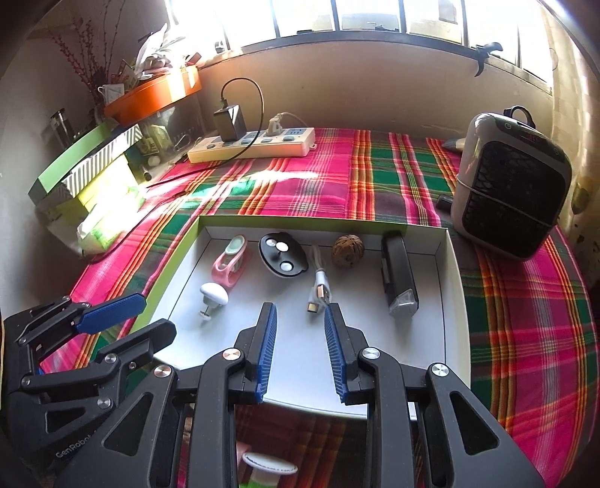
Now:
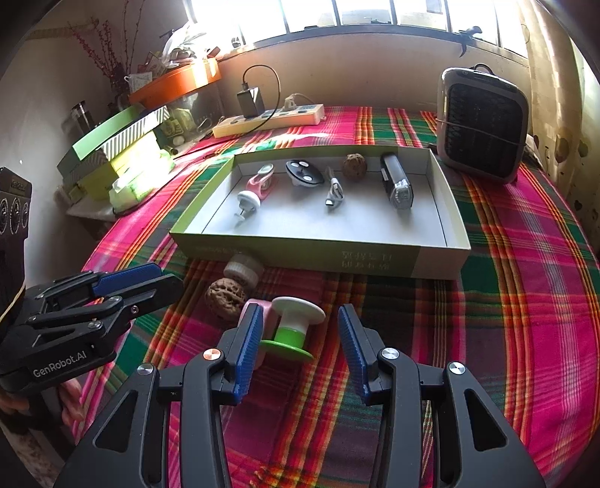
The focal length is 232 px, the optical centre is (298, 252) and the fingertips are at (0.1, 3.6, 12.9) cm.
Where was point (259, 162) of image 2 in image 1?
[230, 228]
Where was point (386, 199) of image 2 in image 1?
[383, 304]
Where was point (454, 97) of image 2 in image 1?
[487, 158]
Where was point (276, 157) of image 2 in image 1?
[250, 224]
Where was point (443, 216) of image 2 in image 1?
[448, 324]
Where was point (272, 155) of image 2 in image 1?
[245, 222]
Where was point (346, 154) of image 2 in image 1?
[338, 233]
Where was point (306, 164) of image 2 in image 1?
[285, 247]
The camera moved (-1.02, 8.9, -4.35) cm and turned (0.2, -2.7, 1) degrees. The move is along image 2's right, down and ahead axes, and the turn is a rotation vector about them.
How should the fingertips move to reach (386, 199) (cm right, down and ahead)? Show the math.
Match in image 1: (383, 304)
Lens distortion: small
With the camera's turn undone = (383, 304) rotated by (-0.2, 2.7, -1) degrees = (397, 304)
Disparity in y = 304 - 199 = 105 px
Pixels from centre = 304 - 252 = 52 px
Depth = (focal length · move down - pixels from centre · move ahead) / disparity = (232 · 8.9 - 52 · (-4.35)) / 105 = (2064.8 - (-226.2)) / 105 = 2291 / 105 = 21.8 cm
Right of the camera ≈ 8.9 cm
Down from the camera ≈ -5.3 cm
Offset = (right, down, depth) - fingertips = (8.9, -5.3, 21.8) - (0.1, 3.6, 12.9) = (8.8, -8.9, 8.9) cm
Would closing now pinch that exact spot? no
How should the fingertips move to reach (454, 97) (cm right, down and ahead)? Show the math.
Match in image 1: (487, 158)
Lens distortion: too large to triangulate
Depth ≈ 16.4 cm
Right of the camera ≈ 16.8 cm
Down from the camera ≈ -16.6 cm
Offset = (right, down, depth) - fingertips = (16.8, -16.6, 16.4) - (0.1, 3.6, 12.9) = (16.7, -20.2, 3.5) cm
Would closing now pinch that exact spot? no
